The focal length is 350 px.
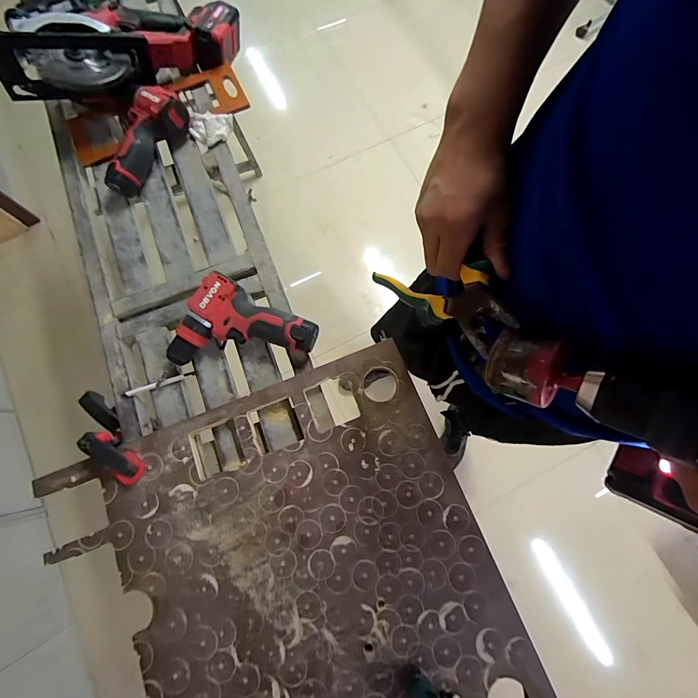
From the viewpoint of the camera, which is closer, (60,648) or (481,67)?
(481,67)

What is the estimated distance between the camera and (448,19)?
172.0cm

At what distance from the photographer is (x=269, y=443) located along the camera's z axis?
0.52 m

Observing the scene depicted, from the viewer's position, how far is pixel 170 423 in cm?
52.0

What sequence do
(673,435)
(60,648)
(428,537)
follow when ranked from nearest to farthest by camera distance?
(673,435), (428,537), (60,648)

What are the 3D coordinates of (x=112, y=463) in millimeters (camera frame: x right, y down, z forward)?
(-328, 159, 491)

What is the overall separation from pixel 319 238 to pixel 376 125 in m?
0.63

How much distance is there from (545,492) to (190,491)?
1.21 meters

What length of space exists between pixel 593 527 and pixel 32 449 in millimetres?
2072

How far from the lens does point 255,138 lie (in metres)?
1.61

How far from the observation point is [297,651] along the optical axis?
43.4 cm

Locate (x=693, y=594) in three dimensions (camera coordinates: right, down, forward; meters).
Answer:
(1.060, 0.758, 1.091)

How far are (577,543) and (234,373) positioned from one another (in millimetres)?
1407

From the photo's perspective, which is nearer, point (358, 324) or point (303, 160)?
point (358, 324)

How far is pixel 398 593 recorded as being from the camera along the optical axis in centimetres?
45.0

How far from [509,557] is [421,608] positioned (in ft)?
3.20

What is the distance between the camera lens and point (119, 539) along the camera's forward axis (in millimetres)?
467

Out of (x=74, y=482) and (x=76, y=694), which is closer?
(x=74, y=482)

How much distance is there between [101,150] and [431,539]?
32.27 inches

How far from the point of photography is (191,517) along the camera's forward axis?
1.549ft

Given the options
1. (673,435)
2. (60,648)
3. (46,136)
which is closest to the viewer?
(673,435)

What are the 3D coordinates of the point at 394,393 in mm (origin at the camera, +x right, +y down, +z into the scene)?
(66, 65, 513)

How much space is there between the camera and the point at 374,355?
0.53 m
